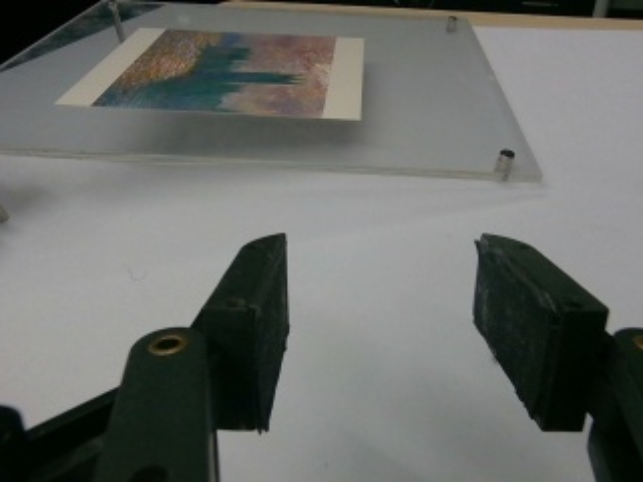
estimated depth of the surface at (378, 101) ... 31.7 centimetres
estimated depth of the surface at (296, 444) ... 15.0 centimetres
estimated depth of the surface at (218, 278) ... 21.5 centimetres
estimated depth of the surface at (187, 278) ... 21.9 centimetres
estimated depth of the surface at (39, 169) ... 33.2 centimetres
estimated depth of the surface at (250, 195) ... 26.1 centimetres
depth to the surface at (519, 109) ... 27.8 centimetres
true distance the surface at (296, 444) to the surface at (378, 101) ... 24.5 centimetres
